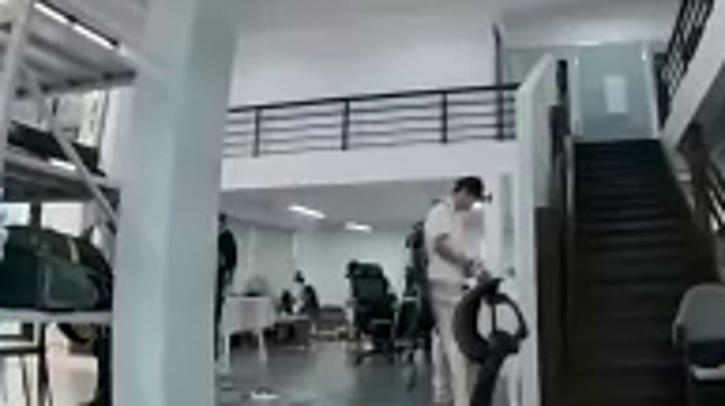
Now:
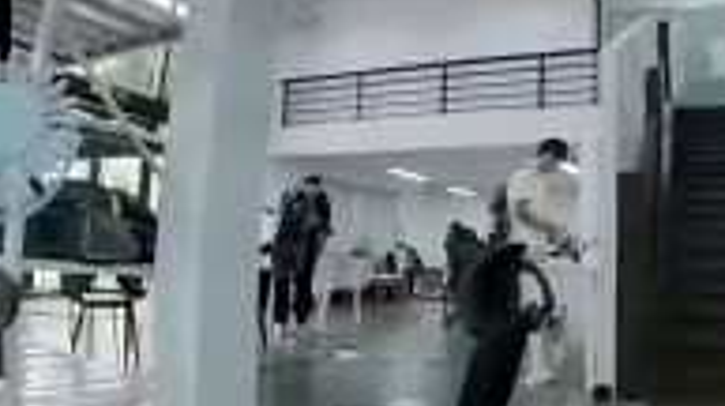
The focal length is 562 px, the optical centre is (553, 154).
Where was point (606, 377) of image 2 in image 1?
[531, 403]
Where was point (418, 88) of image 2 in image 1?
[320, 123]
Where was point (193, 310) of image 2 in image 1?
[157, 346]
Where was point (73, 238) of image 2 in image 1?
[35, 286]
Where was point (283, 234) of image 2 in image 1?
hidden
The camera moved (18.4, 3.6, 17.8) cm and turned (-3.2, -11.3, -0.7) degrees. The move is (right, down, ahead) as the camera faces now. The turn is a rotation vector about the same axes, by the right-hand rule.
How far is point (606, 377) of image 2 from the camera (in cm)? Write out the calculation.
Match in image 1: (531, 403)
Lens distortion: too large to triangulate
Estimated depth ≈ 302.3 cm
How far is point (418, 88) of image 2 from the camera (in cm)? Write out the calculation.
Match in image 1: (320, 123)
Lens distortion: too large to triangulate
Estimated depth ≈ 500.7 cm
